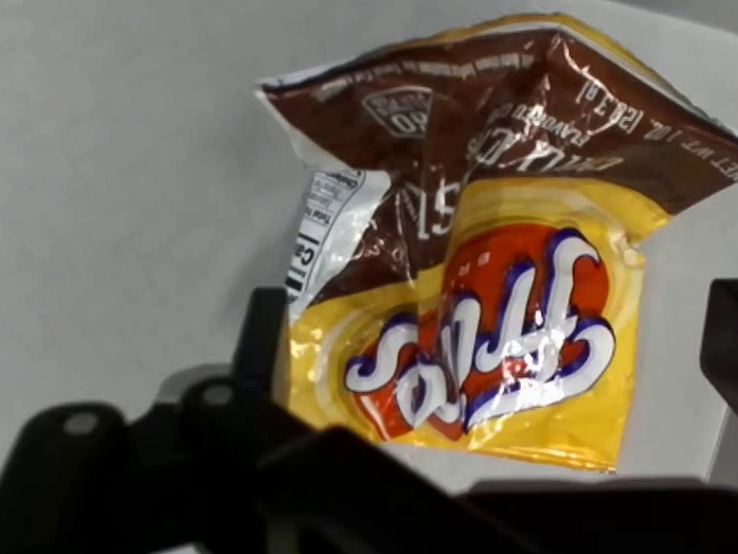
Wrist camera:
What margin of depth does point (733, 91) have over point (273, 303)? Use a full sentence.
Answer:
The distance from the camera to point (733, 91) exceeds that to point (273, 303) by 76 mm.
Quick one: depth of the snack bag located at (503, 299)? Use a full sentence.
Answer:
The distance from the camera to the snack bag located at (503, 299) is 206 mm.
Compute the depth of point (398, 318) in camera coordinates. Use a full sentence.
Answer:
The camera is separated from point (398, 318) by 196 mm.
